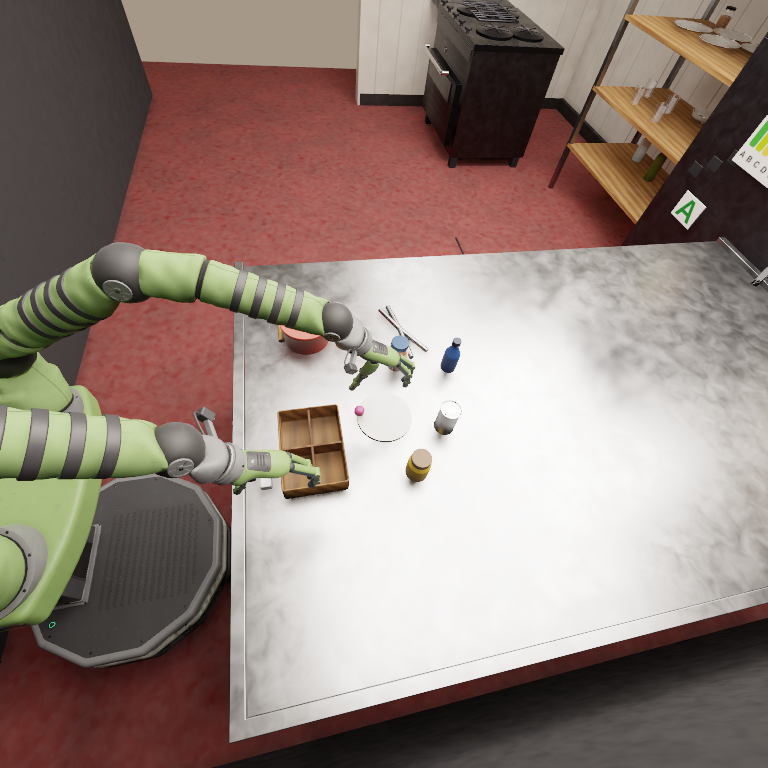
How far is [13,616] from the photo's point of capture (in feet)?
2.408

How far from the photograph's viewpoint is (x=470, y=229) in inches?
122.99

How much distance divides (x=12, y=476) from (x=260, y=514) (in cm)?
57.7

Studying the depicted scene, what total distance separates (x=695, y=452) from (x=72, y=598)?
195.1 centimetres

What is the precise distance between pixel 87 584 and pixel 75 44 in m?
3.099

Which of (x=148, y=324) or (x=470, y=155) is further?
(x=470, y=155)

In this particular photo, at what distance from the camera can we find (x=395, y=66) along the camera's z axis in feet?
12.956

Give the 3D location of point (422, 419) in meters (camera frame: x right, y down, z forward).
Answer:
(0.110, 0.101, 1.143)

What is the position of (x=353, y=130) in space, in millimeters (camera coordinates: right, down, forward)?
(-293, -2438, 3852)

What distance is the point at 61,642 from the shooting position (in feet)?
4.111

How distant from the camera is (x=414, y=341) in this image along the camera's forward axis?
1.288 metres

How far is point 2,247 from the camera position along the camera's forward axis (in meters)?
1.646

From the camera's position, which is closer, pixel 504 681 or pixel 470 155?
pixel 504 681

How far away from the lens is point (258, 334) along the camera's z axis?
4.138ft

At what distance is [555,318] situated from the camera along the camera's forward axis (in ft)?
4.679

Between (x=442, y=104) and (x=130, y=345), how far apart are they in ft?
10.307

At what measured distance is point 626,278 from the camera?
1592mm

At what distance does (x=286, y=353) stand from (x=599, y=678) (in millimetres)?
1439

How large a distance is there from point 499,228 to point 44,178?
9.386 ft

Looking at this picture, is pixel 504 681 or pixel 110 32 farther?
pixel 110 32

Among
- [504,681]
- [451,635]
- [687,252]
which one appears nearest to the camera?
[451,635]

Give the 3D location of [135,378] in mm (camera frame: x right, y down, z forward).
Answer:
(-1306, -29, 2105)

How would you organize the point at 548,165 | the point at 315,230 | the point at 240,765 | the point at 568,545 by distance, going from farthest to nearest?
the point at 548,165 > the point at 315,230 > the point at 240,765 > the point at 568,545
